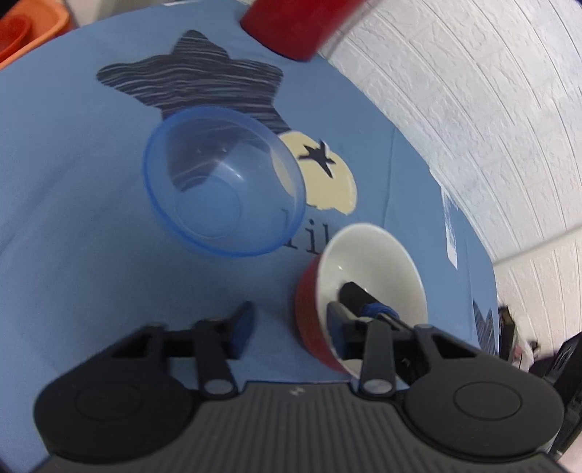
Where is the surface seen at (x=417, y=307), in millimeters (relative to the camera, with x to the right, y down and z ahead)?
(88, 49, 186)

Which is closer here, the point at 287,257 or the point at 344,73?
the point at 287,257

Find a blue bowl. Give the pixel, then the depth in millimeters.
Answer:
[222,186], 196 millimeters

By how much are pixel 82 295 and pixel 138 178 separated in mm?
86

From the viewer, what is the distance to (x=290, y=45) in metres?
0.321

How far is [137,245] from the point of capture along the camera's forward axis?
0.143 metres

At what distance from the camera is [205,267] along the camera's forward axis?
0.545ft

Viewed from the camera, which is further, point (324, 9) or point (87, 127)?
point (324, 9)

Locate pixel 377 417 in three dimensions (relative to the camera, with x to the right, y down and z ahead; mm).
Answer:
(17, 38, 48)

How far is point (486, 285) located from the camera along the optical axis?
504 mm

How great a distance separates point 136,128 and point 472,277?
22.29 inches

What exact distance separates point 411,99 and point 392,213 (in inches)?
10.30

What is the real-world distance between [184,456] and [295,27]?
1.416ft

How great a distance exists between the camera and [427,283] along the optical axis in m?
0.329

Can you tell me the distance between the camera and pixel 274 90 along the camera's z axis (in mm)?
281

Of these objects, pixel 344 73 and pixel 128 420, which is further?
pixel 344 73

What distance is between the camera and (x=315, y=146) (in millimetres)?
284

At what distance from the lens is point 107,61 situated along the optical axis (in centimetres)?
16.0
